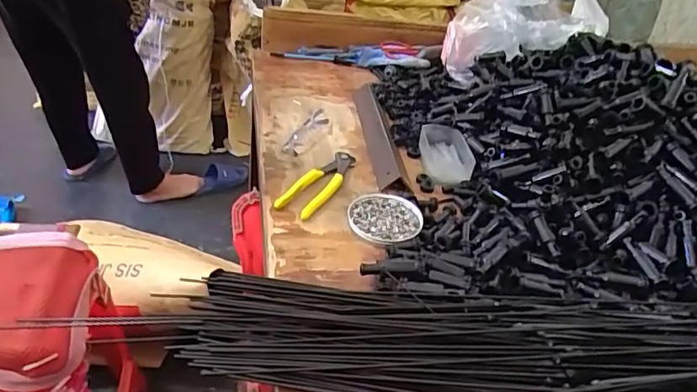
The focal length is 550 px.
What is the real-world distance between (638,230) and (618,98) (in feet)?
0.684

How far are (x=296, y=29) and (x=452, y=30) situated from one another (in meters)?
0.316

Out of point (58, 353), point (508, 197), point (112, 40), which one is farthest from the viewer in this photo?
point (112, 40)

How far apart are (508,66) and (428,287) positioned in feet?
1.717

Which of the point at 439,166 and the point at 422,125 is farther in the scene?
the point at 422,125

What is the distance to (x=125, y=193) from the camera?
182.2 centimetres

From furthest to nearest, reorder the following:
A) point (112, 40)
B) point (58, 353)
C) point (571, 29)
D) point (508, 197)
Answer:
point (112, 40) > point (571, 29) > point (58, 353) > point (508, 197)

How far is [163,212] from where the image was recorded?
178.8 cm

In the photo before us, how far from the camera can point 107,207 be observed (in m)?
1.764

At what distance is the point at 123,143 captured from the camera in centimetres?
166.6

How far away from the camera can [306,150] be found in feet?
2.639

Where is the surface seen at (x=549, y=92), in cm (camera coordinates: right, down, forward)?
(29.3, -15.1, 80.2)

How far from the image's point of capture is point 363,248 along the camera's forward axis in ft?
2.055

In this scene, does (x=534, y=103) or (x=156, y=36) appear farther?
(x=156, y=36)

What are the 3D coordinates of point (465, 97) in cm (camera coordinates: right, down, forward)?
(18.7, -15.8, 87.8)

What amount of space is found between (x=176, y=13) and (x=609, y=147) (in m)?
1.538

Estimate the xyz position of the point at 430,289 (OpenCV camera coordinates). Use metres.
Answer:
(0.083, 0.095, 0.555)

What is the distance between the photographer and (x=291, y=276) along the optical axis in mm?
576

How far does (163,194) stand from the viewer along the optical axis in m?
1.812

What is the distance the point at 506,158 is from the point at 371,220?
225 mm

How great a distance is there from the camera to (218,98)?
2201 mm

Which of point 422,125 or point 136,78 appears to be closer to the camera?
point 422,125
